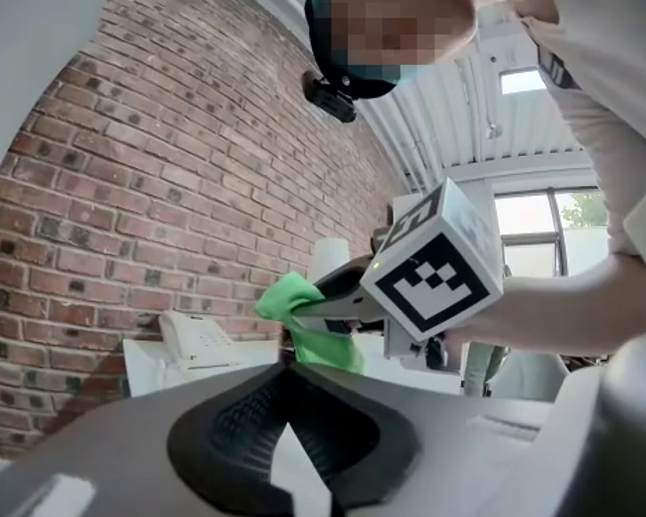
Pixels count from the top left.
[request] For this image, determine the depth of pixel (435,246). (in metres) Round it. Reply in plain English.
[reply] The range from the camera to pixel (435,246) is 0.11 metres.
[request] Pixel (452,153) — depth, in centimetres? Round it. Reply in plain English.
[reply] Pixel (452,153) appears at a camera distance of 273 centimetres.
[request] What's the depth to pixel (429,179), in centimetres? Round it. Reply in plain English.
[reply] The z-distance from the camera to pixel (429,179) is 278 centimetres.
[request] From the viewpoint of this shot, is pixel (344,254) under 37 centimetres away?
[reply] Nope.
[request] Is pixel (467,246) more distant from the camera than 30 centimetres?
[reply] Nope.
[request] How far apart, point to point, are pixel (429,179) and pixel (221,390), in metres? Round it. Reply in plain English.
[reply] Pixel (429,179) and pixel (221,390) are 3.35 metres apart.
